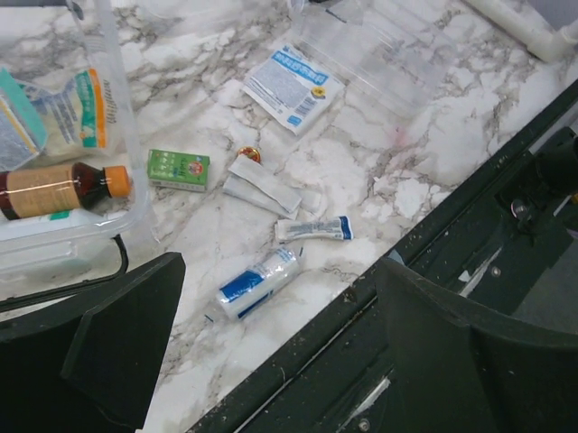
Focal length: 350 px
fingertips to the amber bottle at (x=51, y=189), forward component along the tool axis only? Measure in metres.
0.130
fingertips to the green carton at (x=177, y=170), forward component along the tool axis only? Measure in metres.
0.183
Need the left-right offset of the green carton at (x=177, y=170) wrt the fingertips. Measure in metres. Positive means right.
-0.107
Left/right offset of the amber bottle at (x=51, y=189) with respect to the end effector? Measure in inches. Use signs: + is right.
-7.8
